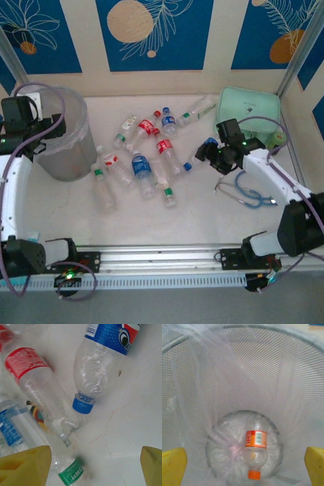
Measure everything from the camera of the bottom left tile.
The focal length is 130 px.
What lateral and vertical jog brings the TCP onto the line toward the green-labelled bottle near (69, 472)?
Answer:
Left: 4.5 centimetres; down: 13.8 centimetres.
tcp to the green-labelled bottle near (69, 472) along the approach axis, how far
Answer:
Approximately 8.4 centimetres.
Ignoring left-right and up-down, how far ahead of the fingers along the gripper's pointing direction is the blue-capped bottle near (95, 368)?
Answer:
Approximately 8.9 centimetres.
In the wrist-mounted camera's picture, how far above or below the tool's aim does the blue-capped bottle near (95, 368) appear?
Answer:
Up: 4.1 centimetres.
